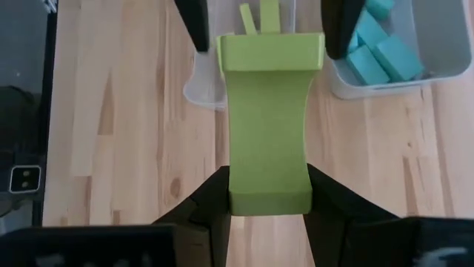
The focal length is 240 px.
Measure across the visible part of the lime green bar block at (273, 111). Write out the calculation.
Actual size ≈ 5.9 cm
Edge pixels: (271, 34), (276, 215)
Apparent size = √((276 − 271)² + (215 − 34)²) = 181 px
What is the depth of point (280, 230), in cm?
34.9
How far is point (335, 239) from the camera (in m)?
0.07
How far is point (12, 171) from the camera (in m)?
0.38
